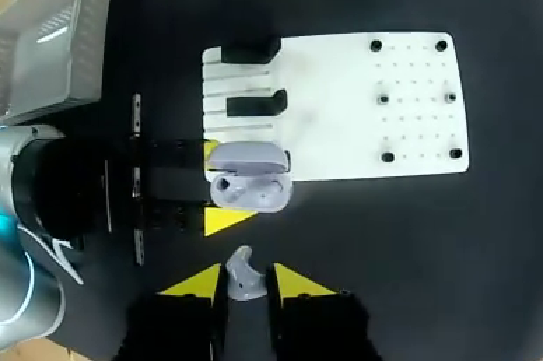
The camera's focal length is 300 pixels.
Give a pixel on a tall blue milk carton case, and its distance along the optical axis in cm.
This image doesn't seem to have a tall blue milk carton case in it.
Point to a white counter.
I'd need a view that shows the white counter, and this one doesn't.
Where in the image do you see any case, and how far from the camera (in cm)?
(247,183), 17.8 cm
